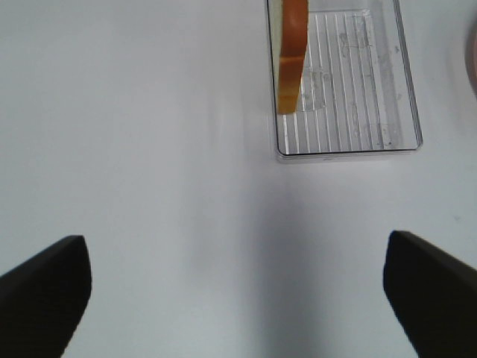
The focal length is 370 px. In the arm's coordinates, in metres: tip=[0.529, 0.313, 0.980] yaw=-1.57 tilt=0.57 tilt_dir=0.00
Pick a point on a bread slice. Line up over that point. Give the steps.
Bread slice: pixel (288, 14)
Where the gripper would land: (231, 246)
Error right in the image ~ 0.040 m
Error up in the image ~ 0.172 m
Image right, in the arm's axes = (cos(yaw), sin(yaw)) = (cos(-1.57), sin(-1.57)) = (0.001, -1.000)
Image up, in the arm's axes = (-sin(yaw), cos(yaw)) = (1.000, 0.001)
Move = error right * image right + error up * image up = 0.040 * (0.001, -1.000) + 0.172 * (1.000, 0.001) = (0.172, -0.040) m
Goal = tip + move = (0.529, 0.313) + (0.172, -0.040) = (0.701, 0.273) m
Length of the move = sqrt(0.172**2 + (-0.040)**2) = 0.177 m
Already lined up (within 0.02 m)? 0.177 >= 0.02, so no
